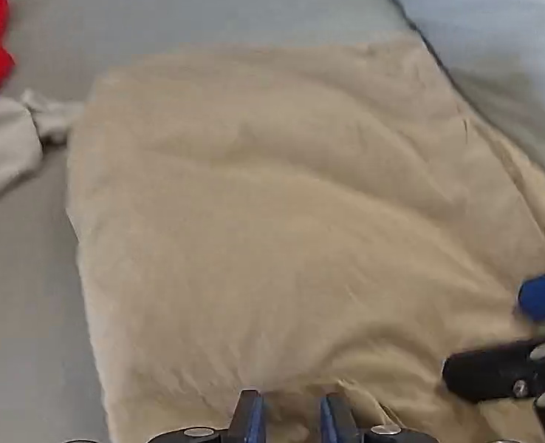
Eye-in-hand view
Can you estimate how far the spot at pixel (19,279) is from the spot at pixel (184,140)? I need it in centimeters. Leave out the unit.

11.0

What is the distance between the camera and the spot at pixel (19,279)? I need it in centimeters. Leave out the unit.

24.9

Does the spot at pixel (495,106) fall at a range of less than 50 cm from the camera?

yes

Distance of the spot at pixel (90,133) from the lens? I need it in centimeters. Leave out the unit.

23.5

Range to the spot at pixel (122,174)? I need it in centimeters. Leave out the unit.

21.3

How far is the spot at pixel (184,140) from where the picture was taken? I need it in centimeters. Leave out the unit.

22.7

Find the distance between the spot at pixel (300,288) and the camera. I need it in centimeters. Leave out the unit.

16.8

